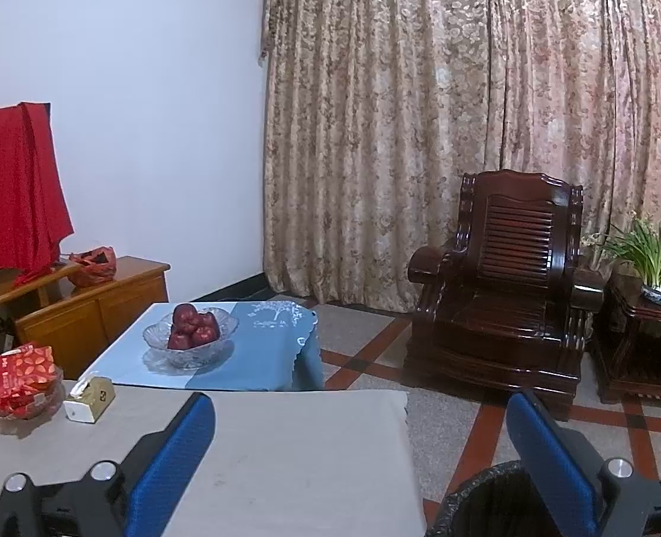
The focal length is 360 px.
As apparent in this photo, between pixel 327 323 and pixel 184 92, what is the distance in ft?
6.006

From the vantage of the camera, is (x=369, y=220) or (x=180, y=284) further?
(x=369, y=220)

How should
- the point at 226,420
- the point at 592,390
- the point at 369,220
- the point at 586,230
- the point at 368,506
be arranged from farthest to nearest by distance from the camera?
the point at 369,220
the point at 586,230
the point at 592,390
the point at 226,420
the point at 368,506

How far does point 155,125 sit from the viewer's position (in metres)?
1.931

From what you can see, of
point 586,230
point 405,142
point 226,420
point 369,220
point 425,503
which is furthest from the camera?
point 369,220

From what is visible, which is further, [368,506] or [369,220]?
[369,220]

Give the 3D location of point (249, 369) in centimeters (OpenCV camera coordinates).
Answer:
(-21.0, 25.7, 89.4)

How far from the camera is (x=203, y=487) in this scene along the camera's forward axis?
51.1cm

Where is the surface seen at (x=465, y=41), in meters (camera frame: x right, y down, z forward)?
(0.799, -1.435, 1.838)

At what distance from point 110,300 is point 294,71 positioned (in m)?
2.111

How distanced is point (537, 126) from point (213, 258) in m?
2.296

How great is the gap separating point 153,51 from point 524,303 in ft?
8.530

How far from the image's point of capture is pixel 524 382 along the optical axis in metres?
1.310

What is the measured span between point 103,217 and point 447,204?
2.045 m

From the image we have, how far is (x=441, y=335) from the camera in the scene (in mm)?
1505

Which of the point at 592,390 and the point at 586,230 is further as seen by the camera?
the point at 586,230

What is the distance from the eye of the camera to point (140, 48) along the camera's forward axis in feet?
5.515

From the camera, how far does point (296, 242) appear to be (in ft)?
9.233

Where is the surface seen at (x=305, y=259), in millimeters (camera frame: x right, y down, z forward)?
(-190, -71, 2811)

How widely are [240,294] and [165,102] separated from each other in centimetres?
153.0

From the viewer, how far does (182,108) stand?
208.3cm

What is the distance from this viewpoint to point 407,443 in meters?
0.634

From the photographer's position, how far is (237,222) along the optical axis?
270.2 cm
